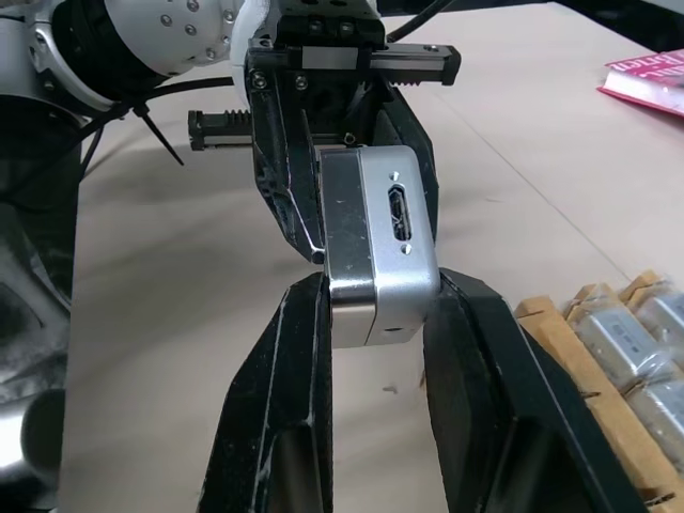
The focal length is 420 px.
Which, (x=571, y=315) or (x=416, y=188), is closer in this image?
(x=416, y=188)

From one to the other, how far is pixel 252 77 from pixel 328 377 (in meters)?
0.110

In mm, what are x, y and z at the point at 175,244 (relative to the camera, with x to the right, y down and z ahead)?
(-118, -7, 309)

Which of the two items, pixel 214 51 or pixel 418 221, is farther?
pixel 214 51

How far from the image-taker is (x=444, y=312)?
8.0 cm

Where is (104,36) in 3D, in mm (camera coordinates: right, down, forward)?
(-114, -107, 206)

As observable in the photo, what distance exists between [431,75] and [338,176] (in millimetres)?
84

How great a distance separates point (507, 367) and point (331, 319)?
40 mm

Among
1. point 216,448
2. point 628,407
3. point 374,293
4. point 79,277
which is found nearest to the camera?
point 216,448

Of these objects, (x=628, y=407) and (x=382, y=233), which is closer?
(x=382, y=233)

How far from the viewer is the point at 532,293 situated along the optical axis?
11.80 inches

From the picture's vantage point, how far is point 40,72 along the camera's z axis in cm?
22.3

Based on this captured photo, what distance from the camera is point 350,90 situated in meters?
0.153

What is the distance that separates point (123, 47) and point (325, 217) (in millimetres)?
181

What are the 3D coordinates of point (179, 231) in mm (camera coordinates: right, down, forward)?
(-119, -17, 318)

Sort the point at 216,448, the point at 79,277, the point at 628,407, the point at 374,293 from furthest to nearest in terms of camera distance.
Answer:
the point at 79,277 > the point at 628,407 > the point at 374,293 > the point at 216,448

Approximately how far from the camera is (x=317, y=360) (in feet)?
0.219

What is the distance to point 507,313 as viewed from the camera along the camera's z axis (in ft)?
0.242

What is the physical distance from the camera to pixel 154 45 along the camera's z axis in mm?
207

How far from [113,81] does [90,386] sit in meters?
0.170

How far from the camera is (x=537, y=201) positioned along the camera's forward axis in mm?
365

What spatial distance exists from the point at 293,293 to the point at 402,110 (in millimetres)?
90

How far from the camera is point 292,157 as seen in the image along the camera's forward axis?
11.8 centimetres
